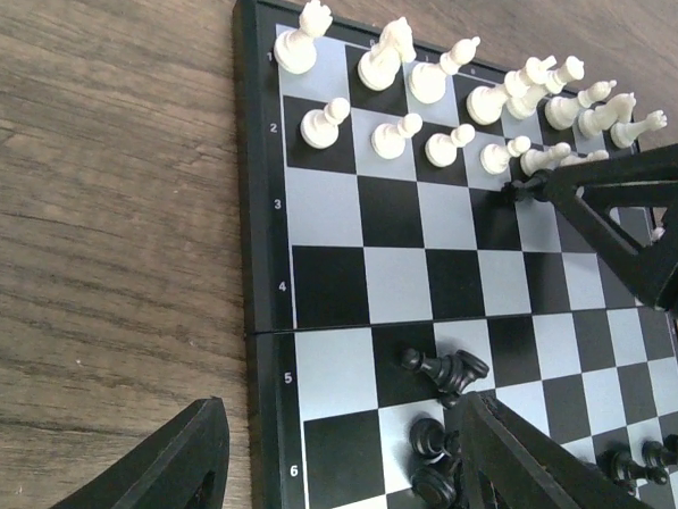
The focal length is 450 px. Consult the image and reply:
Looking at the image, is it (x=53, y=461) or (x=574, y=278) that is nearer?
(x=53, y=461)

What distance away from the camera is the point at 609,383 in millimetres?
240

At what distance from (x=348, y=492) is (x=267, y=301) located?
0.249 ft

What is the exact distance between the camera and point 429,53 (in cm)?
22.9

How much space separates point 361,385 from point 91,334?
98mm

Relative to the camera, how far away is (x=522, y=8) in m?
0.306

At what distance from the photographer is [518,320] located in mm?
217

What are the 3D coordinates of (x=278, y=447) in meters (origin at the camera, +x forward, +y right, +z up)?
(0.153, -0.021, -0.067)

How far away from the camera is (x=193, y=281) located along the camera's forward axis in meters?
0.168

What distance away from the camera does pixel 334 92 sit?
0.640 feet

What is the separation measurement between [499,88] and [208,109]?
140mm

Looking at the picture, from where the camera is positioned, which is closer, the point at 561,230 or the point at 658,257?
the point at 658,257

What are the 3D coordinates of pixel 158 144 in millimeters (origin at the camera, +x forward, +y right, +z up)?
(173, -70, 42)

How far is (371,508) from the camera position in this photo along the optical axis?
163 millimetres

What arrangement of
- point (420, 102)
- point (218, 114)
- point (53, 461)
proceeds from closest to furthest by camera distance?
point (53, 461)
point (218, 114)
point (420, 102)

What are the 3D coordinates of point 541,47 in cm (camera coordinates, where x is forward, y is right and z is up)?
(30.7, 14.0, 14.4)

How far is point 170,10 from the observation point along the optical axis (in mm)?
187

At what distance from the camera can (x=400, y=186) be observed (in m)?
0.201

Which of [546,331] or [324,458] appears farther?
[546,331]

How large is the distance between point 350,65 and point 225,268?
0.353 ft

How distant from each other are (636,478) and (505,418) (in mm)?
204

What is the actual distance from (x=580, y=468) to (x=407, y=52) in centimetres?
17.1

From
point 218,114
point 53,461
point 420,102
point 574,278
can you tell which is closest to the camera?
point 53,461
